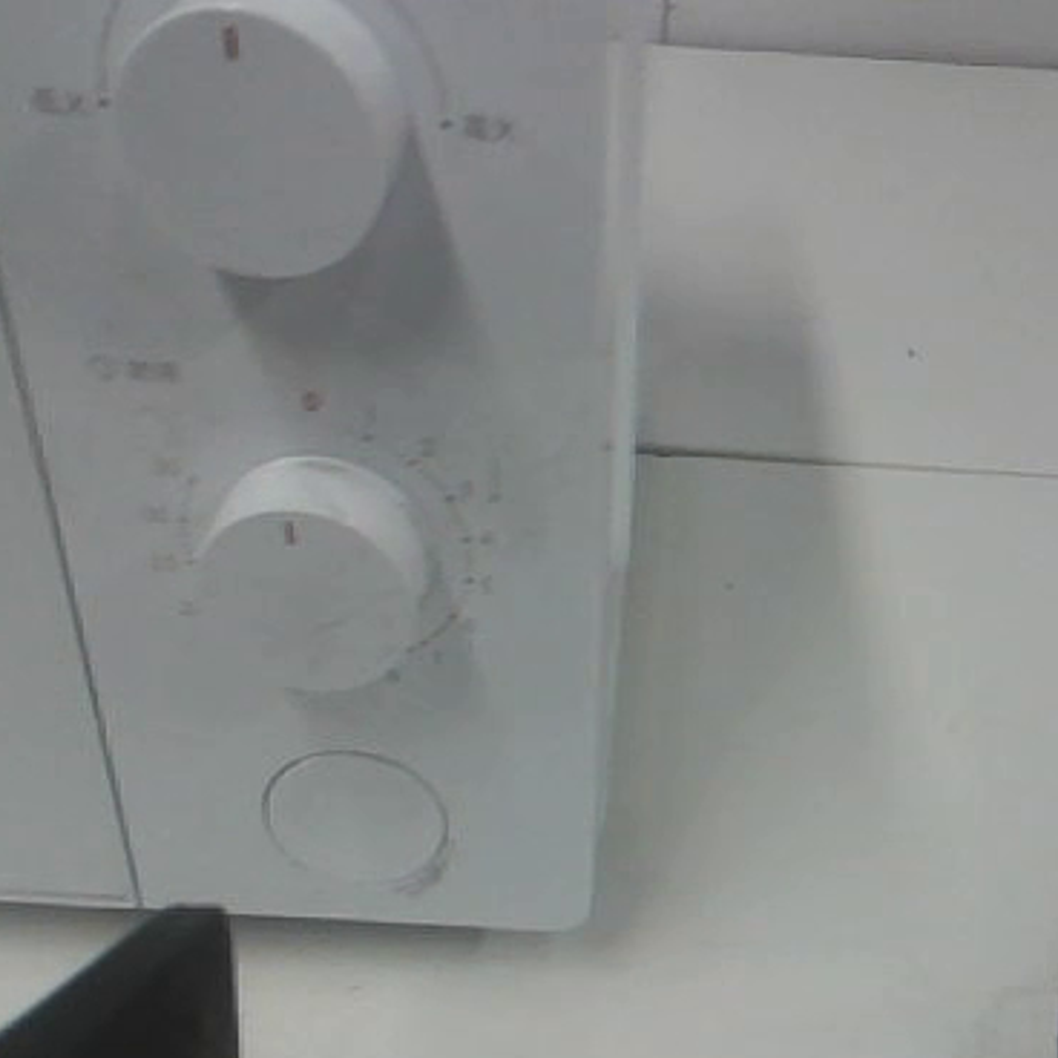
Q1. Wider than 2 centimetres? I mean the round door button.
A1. Yes.

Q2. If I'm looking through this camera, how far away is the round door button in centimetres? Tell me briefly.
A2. 28.0 centimetres.

